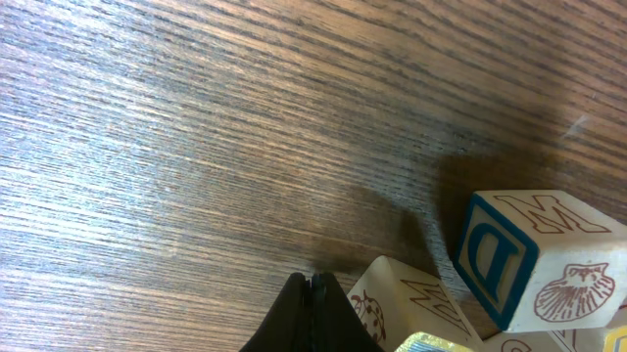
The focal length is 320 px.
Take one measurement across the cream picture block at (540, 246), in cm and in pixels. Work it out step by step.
True size: about 4.0 cm
Opposite edges: (540, 191), (540, 330)
Size in the image = 330 - 191 = 139 px
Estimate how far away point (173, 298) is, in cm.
10.6
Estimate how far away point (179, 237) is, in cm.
9.6
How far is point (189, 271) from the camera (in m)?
0.102
